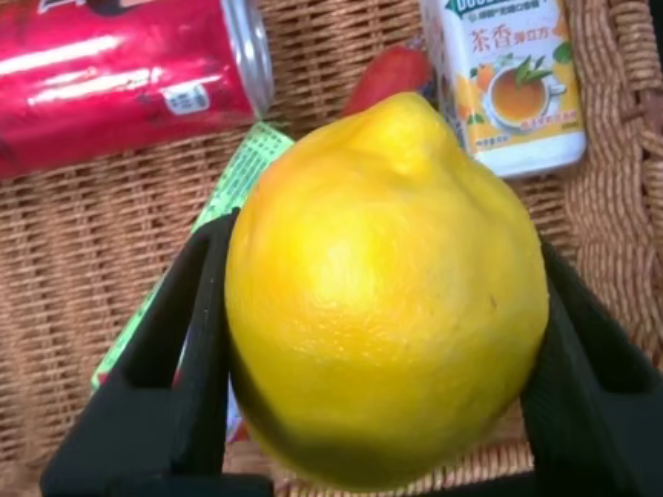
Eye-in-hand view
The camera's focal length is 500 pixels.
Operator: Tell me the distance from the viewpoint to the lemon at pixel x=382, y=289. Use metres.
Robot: 0.079 m
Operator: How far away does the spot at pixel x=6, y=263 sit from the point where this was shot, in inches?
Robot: 8.8 in
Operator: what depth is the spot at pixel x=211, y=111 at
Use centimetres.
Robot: 17.5 cm
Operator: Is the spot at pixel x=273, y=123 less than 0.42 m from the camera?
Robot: Yep
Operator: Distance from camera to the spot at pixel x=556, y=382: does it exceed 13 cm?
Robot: Nope
